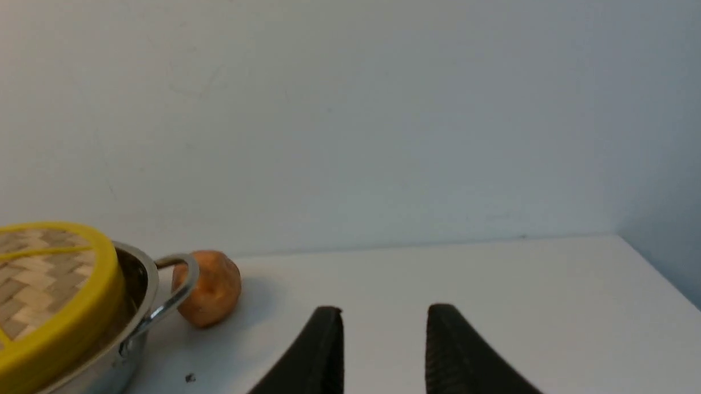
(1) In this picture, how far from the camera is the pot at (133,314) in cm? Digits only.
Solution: 40.7
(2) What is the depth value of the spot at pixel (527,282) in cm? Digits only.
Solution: 50.6
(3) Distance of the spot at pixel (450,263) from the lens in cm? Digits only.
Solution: 55.1
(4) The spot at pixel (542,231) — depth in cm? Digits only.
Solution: 59.1
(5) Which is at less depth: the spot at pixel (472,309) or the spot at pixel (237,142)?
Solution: spot at pixel (472,309)
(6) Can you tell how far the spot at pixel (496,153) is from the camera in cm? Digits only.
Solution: 55.4
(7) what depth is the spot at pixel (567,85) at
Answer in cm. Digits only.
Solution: 51.9
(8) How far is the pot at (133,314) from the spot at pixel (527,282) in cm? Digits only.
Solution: 35.7
